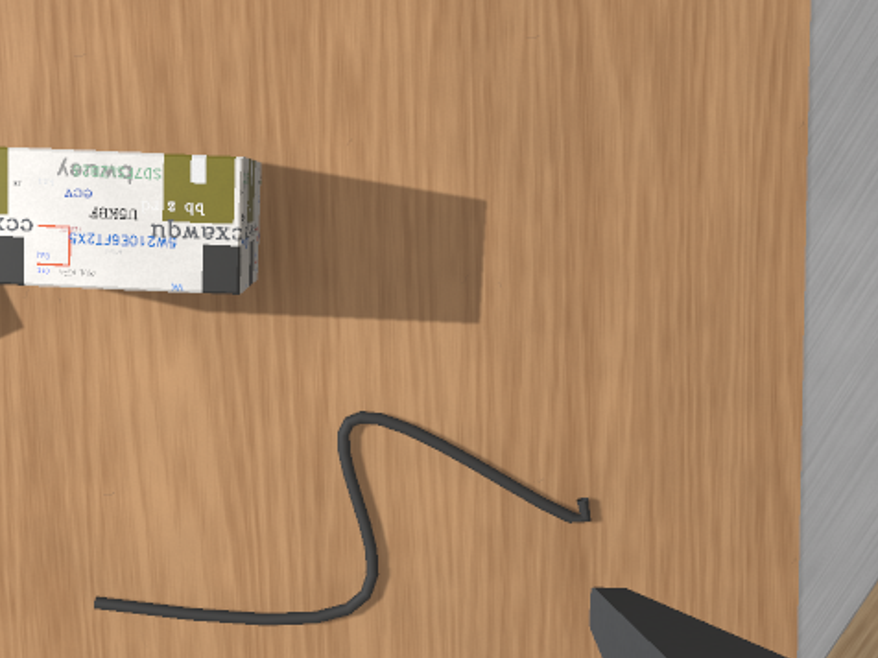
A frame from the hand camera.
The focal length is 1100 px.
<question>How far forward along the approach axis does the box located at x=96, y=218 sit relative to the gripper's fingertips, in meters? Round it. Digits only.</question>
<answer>0.18</answer>
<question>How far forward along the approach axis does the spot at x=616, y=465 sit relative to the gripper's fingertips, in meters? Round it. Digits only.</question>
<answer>0.24</answer>
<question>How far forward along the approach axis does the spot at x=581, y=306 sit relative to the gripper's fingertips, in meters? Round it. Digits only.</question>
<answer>0.24</answer>
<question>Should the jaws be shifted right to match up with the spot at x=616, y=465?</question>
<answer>Yep.</answer>
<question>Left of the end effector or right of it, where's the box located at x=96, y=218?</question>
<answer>left</answer>
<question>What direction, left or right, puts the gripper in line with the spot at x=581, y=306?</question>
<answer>right</answer>
